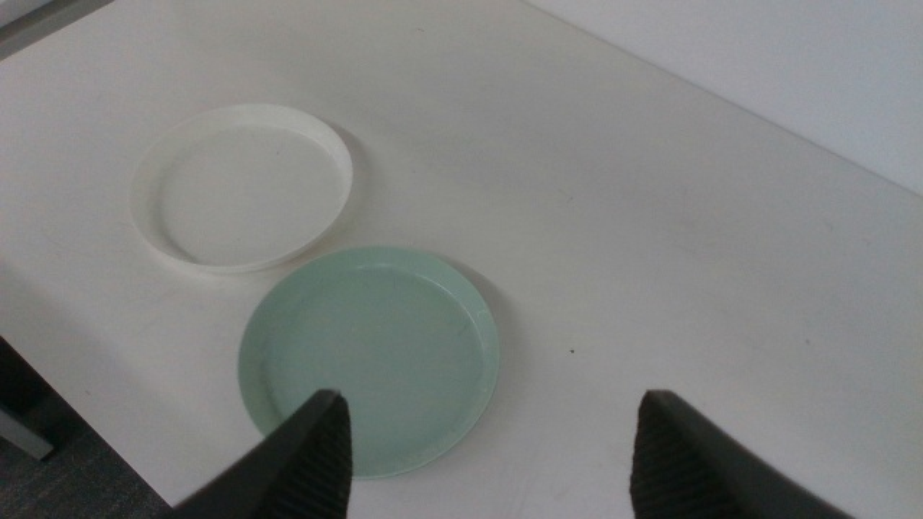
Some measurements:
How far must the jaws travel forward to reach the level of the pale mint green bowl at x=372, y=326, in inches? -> 13.7in
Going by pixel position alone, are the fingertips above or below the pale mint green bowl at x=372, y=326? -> below
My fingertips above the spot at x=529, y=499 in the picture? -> yes
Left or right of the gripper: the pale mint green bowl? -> left
